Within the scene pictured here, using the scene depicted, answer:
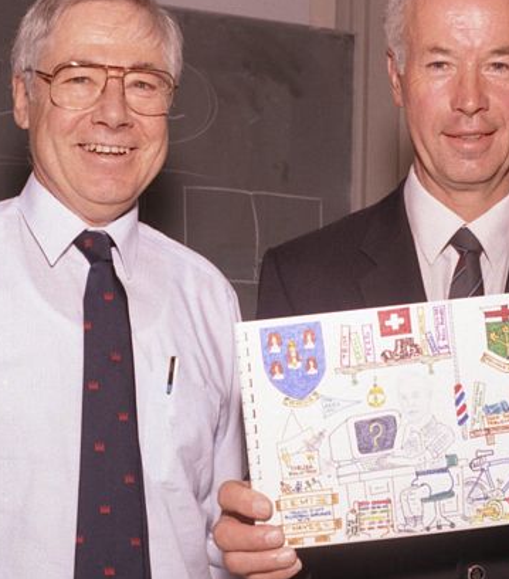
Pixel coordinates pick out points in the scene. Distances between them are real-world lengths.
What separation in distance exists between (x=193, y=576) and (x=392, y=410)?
60 cm

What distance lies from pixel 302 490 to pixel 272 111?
2.36m

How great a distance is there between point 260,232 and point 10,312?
184 cm

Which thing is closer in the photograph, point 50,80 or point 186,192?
point 50,80

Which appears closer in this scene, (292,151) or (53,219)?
(53,219)

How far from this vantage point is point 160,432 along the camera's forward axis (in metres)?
2.28

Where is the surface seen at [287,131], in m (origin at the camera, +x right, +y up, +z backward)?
(0.12, 0.56, -4.08)

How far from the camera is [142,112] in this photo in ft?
7.78

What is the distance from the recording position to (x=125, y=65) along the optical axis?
2.35m

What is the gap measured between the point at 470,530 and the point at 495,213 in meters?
0.64

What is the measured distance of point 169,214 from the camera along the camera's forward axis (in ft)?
12.7

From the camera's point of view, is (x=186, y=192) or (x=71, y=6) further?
(x=186, y=192)

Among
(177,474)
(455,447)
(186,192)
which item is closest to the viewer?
(455,447)

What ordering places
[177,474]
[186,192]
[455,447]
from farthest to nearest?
[186,192] → [177,474] → [455,447]

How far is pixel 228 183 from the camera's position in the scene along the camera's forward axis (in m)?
3.96

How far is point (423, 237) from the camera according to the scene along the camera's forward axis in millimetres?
2336

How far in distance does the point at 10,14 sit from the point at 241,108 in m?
0.83

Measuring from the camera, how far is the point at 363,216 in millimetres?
2453

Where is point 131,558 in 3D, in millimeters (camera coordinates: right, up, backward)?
(-230, -502, -2159)

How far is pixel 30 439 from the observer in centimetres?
216

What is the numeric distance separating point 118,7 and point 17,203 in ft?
1.50

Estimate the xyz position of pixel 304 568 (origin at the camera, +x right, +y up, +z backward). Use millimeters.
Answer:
(93, -523, -2160)

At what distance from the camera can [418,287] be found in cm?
226
